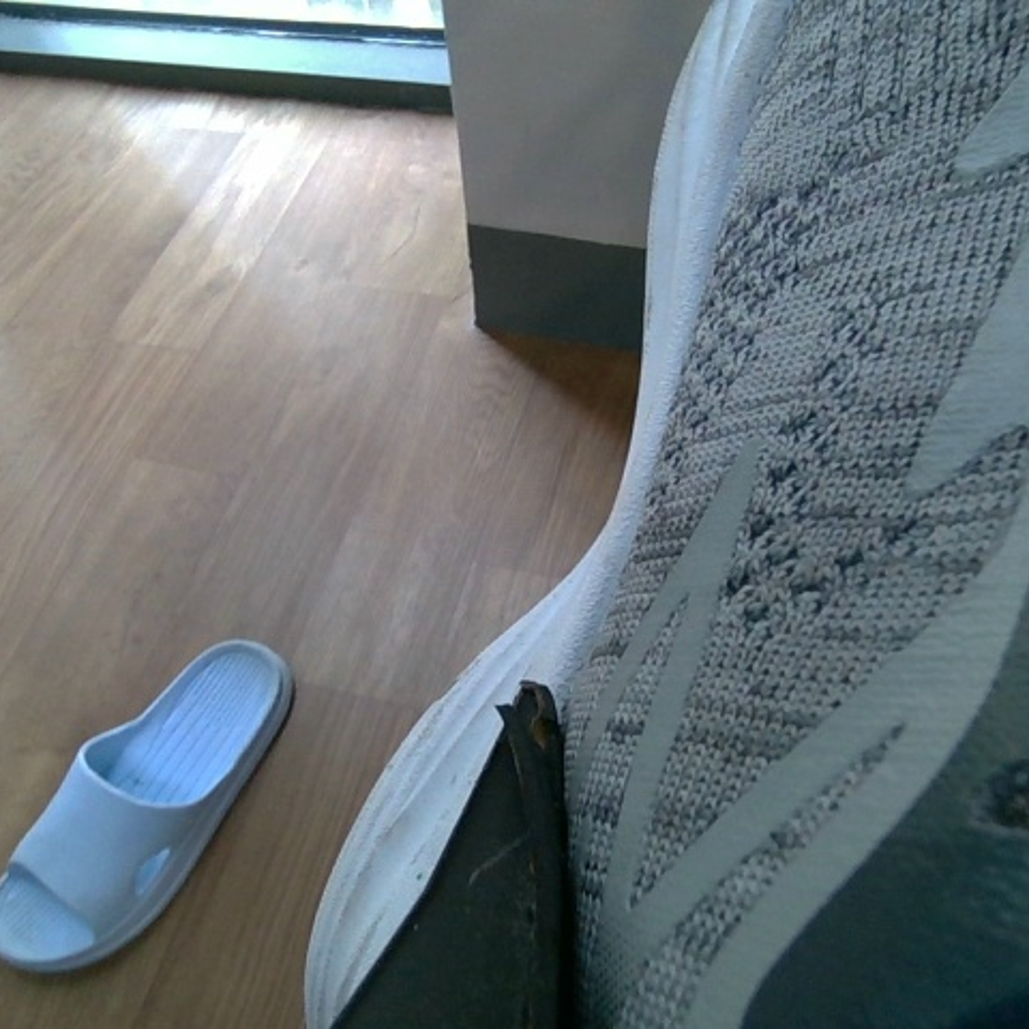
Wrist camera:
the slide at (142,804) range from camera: 52.5 centimeters.
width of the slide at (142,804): 9.8 centimeters.
